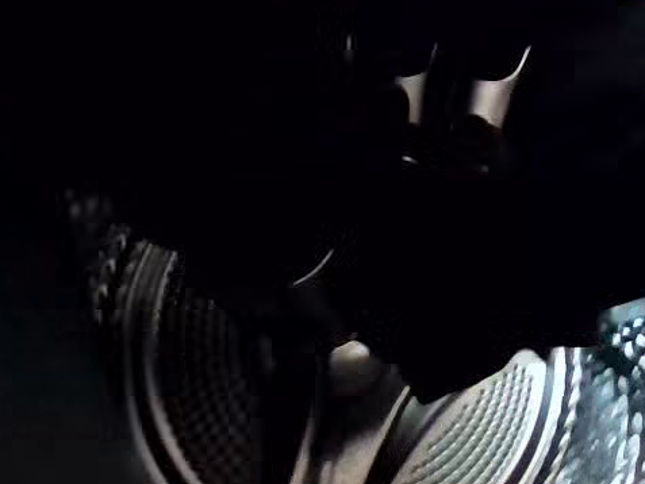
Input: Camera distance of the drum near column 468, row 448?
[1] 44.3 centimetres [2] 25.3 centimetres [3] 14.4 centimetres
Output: [1]
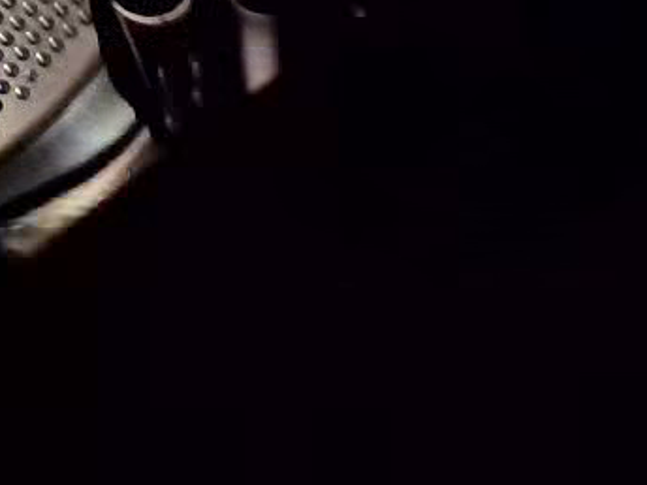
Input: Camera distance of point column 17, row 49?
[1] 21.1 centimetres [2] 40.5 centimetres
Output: [2]
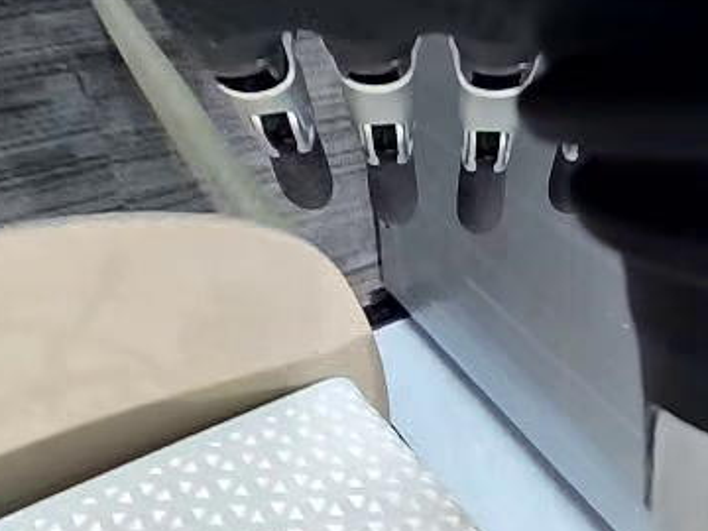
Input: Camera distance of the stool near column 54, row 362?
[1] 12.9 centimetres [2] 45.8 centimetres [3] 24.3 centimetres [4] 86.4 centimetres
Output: [3]
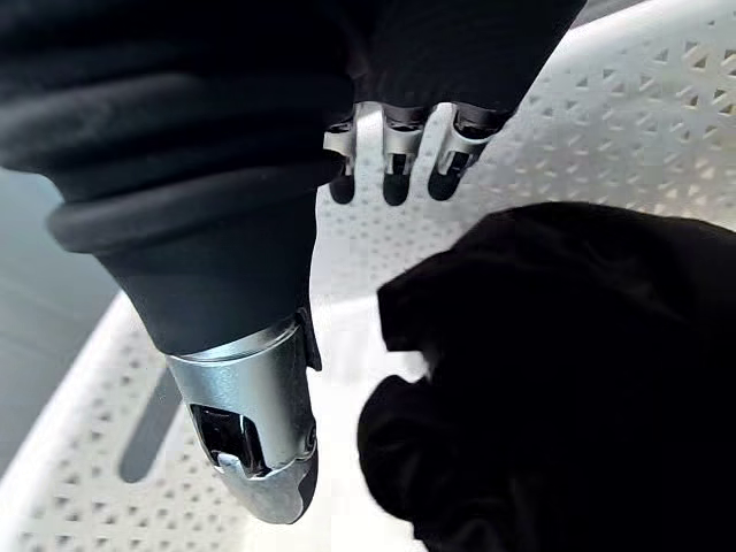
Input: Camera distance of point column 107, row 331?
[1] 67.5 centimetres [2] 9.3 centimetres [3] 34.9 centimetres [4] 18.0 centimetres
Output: [4]
